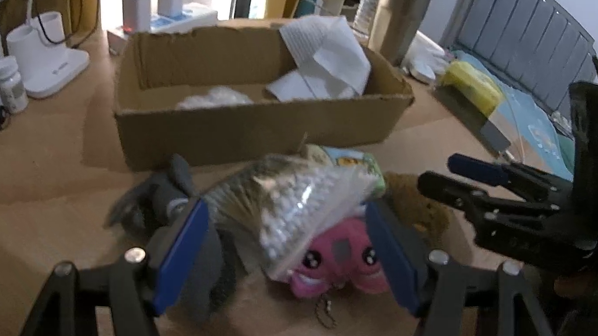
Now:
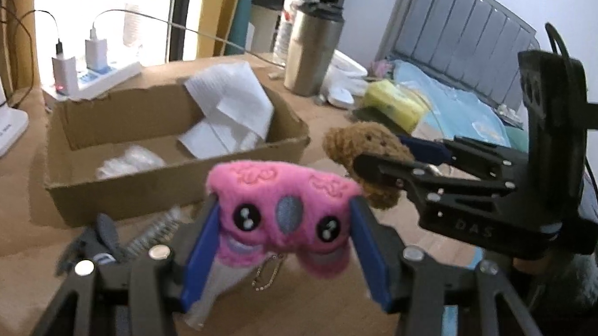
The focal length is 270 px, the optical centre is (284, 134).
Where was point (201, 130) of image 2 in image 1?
[292, 79]
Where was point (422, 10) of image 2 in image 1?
[487, 4]
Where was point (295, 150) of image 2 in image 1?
[398, 107]
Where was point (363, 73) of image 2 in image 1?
[441, 52]
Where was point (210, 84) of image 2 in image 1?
[306, 33]
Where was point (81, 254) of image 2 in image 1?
[146, 201]
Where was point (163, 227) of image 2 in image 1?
[259, 173]
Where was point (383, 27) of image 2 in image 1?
[447, 17]
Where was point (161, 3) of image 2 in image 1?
out of view
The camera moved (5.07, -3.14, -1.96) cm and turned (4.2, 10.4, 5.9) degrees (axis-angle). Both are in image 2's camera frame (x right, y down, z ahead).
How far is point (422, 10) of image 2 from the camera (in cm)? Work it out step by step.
Match in image 1: (487, 4)
Lens distortion: too large to triangulate
Depth by eye ≈ 179.3 cm
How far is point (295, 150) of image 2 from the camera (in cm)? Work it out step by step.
Match in image 1: (398, 107)
Lens distortion: too large to triangulate
Depth by eye ≈ 28.0 cm
